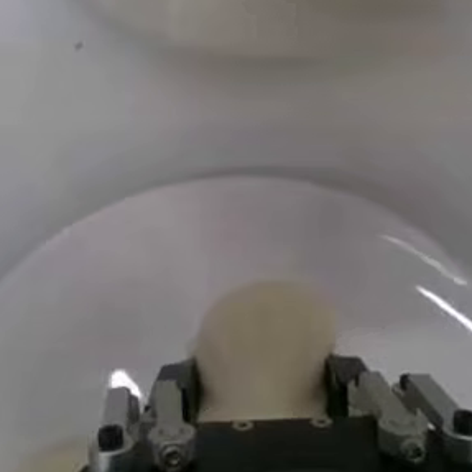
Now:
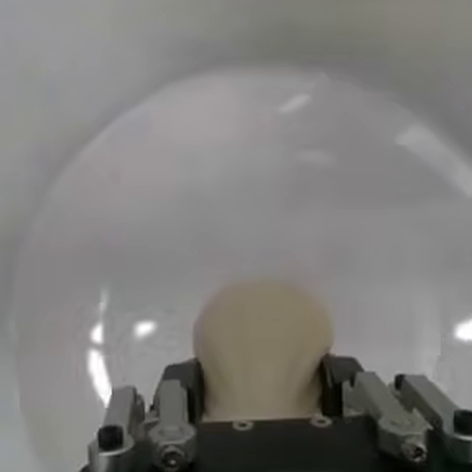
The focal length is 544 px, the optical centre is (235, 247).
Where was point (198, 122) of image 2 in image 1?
[133, 241]
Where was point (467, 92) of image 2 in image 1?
[458, 180]
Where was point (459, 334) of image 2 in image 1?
hidden
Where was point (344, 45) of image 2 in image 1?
[309, 133]
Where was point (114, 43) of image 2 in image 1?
[30, 147]
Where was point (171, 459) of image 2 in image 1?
on the gripper
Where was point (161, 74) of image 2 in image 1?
[90, 181]
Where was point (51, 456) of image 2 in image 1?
out of view
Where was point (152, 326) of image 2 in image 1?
out of view
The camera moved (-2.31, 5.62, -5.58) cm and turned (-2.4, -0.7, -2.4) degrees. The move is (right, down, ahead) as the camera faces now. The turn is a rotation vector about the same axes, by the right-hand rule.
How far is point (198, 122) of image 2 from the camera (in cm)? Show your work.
In image 1: (133, 241)
Lens distortion: small
Corrected for the turn = (133, 241) rotated by (2.4, 0.7, 2.4) degrees = (141, 214)
Shift in y = 214 - 122 = 92 px
Pixels from centre = 214 - 247 = -33 px
Depth = (focal length * move down - pixels from centre * move ahead) / shift = (544 * 5.62 - (-33) * (-5.58)) / 92 = (3057.28 - 184.14) / 92 = 2873.14 / 92 = 31.2 cm
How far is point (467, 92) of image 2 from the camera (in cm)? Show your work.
In image 1: (458, 180)
Lens distortion: small
Corrected for the turn = (458, 180) rotated by (2.4, 0.7, 2.4) degrees = (470, 166)
Shift in y = 166 - 92 = 74 px
Pixels from centre = 166 - 247 = -81 px
Depth = (focal length * move down - pixels from centre * move ahead) / shift = (544 * 5.62 - (-81) * (-5.58)) / 74 = (3057.28 - 451.98) / 74 = 2605.3 / 74 = 35.2 cm
